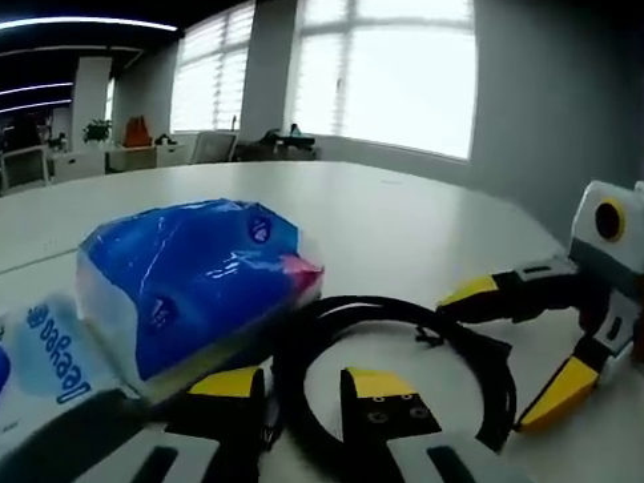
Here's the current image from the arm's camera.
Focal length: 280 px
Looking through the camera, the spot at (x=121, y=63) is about 142.9 in away.
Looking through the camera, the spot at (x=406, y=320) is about 7.3 in away.
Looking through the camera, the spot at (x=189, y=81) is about 129.0 in away.
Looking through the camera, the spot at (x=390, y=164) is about 84.4 in away.
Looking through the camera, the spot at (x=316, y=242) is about 12.7 in away.
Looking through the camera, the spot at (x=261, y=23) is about 94.4 in away.
